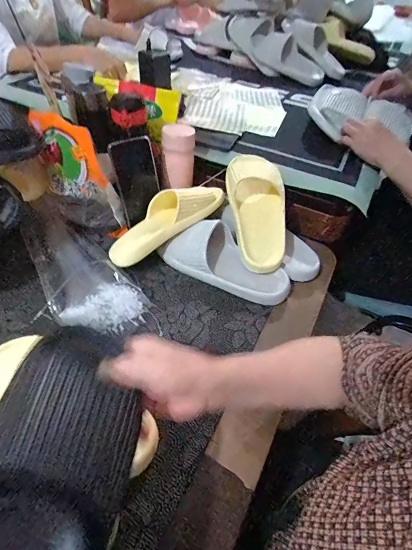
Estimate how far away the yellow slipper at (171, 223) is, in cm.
57.3
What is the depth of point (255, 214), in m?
0.528
